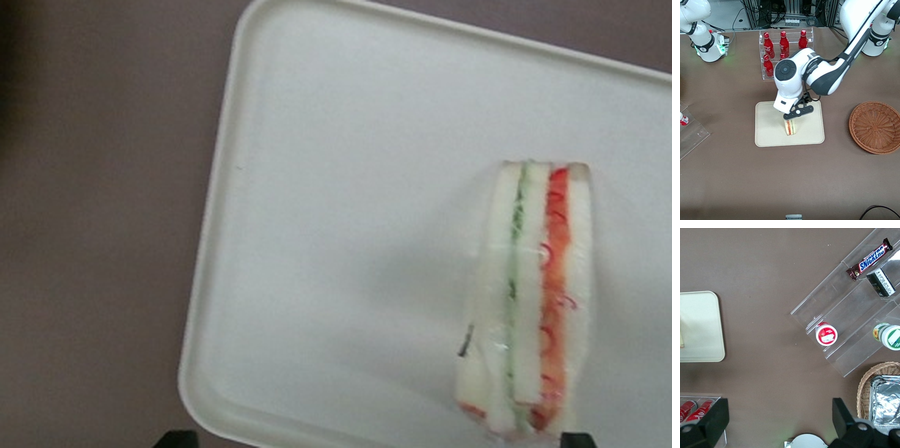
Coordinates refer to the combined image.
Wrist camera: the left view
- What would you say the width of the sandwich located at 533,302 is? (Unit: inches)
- It measures about 2.1 in.
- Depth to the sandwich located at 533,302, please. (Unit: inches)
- 10.9 in from the camera.
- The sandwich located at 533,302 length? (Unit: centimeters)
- Looks like 13.5 cm.
